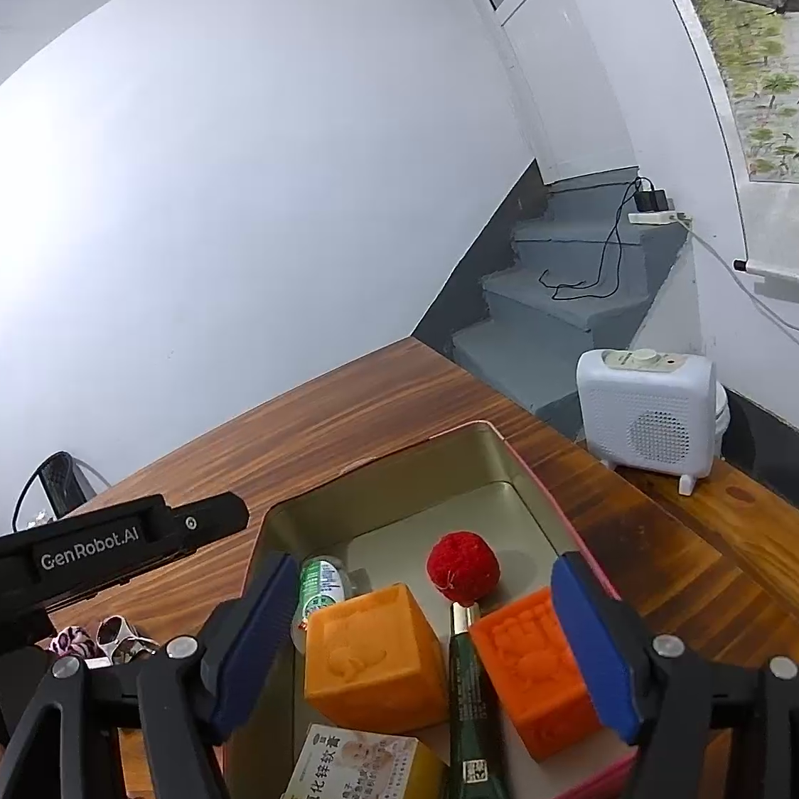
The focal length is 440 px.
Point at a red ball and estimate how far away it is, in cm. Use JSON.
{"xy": [462, 567], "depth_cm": 22.7}
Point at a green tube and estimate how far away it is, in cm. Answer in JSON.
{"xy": [478, 775], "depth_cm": 13.9}
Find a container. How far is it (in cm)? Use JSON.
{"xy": [383, 512], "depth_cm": 32.8}
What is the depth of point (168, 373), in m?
1.741
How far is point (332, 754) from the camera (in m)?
0.139
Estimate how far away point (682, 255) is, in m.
1.016
